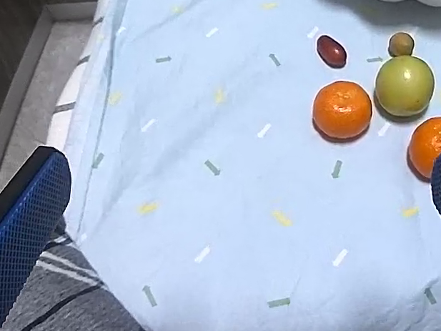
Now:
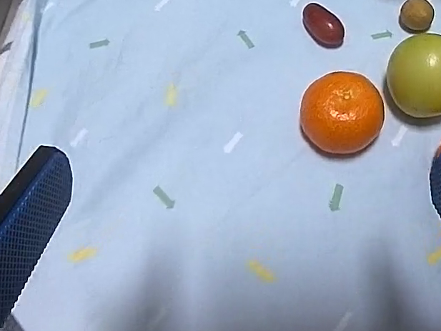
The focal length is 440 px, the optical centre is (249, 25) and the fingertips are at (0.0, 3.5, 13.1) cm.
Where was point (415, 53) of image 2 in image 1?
[395, 69]
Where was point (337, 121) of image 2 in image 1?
[338, 113]
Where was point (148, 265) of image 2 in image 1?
[197, 215]
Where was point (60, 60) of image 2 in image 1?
[132, 70]
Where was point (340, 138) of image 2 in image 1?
[340, 126]
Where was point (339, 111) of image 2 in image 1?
[340, 106]
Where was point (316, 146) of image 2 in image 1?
[323, 133]
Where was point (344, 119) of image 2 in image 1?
[343, 111]
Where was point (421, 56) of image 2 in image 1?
[399, 71]
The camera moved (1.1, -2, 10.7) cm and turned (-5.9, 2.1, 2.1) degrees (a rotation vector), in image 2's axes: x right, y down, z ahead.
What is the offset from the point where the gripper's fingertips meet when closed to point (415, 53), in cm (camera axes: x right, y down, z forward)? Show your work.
Match in image 1: (395, 69)
Lens distortion: small
Without the rotation = (395, 69) rotated by (5.9, -2.1, -2.1) degrees = (377, 18)
Disparity in x = 377 - 415 = -38 px
Pixels from centre = 377 - 249 = 128 px
Depth = (focal length * move right - pixels from centre * move ahead) / disparity = (440 * 1.1 - 128 * 10.7) / (-38) = (484 - 1369.6) / (-38) = -885.6 / (-38) = 23.3 cm
Right of the camera ~ 9.2 cm
Down from the camera ~ 1.6 cm
Offset = (right, down, depth) - fingertips = (9.2, 1.6, 23.3) - (0.0, 3.5, 13.1) = (9.2, -1.9, 10.2) cm
Between the fingers? no
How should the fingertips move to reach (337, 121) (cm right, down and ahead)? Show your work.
Match in image 1: (338, 113)
Lens distortion: small
Without the rotation = (338, 113) rotated by (5.9, -2.1, -2.1) degrees = (322, 63)
Disparity in y = 63 - 121 = -58 px
Pixels from centre = 63 - 25 = 38 px
Depth = (focal length * move down - pixels from centre * move ahead) / disparity = (440 * (-2) - 38 * 10.7) / (-58) = (-880 - 406.6) / (-58) = -1286.6 / (-58) = 22.2 cm
Right of the camera ~ 4.5 cm
Down from the camera ~ 5.0 cm
Offset = (right, down, depth) - fingertips = (4.5, 5.0, 22.2) - (0.0, 3.5, 13.1) = (4.5, 1.5, 9.1) cm
Between the fingers? no
